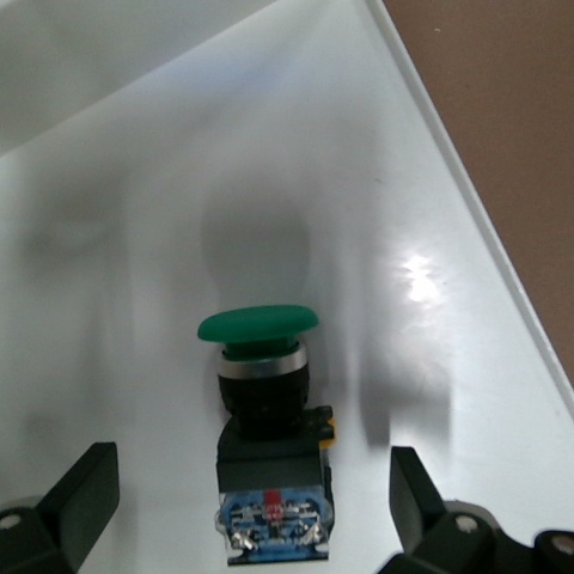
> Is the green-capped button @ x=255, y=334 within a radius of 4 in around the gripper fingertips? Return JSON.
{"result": true}
